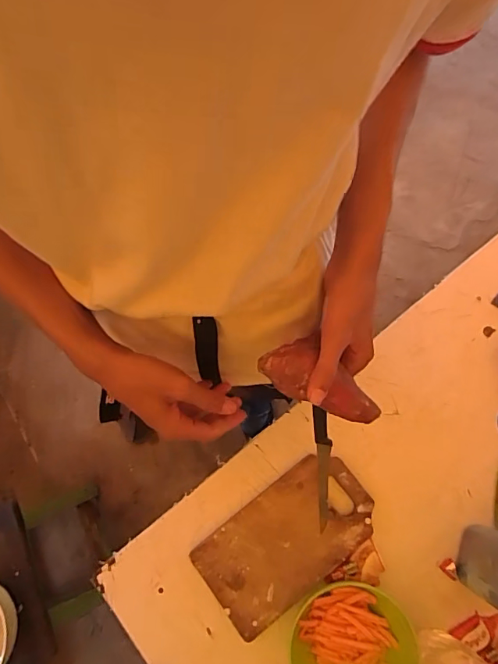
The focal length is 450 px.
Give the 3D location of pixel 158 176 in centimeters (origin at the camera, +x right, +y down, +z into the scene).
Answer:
(-5.5, -9.5, 27.2)

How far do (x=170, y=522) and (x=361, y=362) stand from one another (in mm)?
380

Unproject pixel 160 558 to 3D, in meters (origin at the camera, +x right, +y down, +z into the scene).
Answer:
(-0.124, 0.316, 0.624)

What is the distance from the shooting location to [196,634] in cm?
59.9

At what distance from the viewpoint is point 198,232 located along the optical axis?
0.32 metres

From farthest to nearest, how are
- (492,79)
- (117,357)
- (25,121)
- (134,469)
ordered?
(492,79)
(134,469)
(117,357)
(25,121)

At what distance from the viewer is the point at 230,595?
1.959ft

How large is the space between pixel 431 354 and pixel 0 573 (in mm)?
880

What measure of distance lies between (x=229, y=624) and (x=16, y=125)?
24.88 inches

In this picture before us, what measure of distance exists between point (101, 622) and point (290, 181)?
56.00 inches

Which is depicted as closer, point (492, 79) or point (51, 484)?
point (51, 484)

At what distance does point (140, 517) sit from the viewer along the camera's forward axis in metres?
1.33

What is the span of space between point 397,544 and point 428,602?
0.08 m

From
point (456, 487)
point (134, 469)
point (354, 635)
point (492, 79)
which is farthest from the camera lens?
point (492, 79)

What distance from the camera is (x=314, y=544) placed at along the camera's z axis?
2.005 feet

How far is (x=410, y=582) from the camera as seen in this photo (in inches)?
23.94

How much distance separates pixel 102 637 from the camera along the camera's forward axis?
1275 millimetres

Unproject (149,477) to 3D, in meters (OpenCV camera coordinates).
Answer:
(-0.305, 0.446, 1.373)

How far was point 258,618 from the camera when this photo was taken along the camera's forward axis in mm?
588

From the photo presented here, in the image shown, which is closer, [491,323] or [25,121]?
[25,121]

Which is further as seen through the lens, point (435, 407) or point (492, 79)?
point (492, 79)

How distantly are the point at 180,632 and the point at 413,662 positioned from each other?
0.964 ft

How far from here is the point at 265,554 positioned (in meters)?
0.61
